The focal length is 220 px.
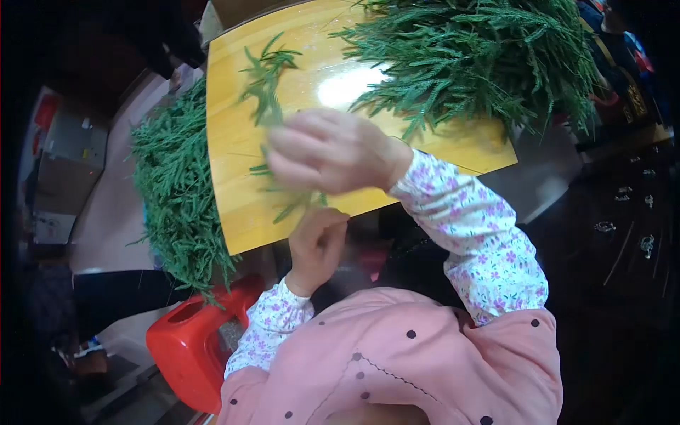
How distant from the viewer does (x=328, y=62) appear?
35.4 cm

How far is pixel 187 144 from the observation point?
44.9 centimetres

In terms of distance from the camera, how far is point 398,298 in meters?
0.333

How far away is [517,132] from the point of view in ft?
2.670

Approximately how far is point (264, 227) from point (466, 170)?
370mm

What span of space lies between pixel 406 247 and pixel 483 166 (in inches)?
8.73

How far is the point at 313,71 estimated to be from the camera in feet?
1.143

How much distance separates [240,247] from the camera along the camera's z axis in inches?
13.72

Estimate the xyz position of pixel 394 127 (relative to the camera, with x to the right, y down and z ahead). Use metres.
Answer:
(0.077, -0.157, 0.358)

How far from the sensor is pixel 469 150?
35.1cm

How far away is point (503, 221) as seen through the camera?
217 millimetres

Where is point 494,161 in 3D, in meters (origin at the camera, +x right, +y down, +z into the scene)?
(0.279, -0.107, 0.350)

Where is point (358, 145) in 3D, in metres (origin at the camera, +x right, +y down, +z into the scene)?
(0.006, -0.058, 0.170)

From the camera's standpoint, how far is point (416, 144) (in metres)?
0.353
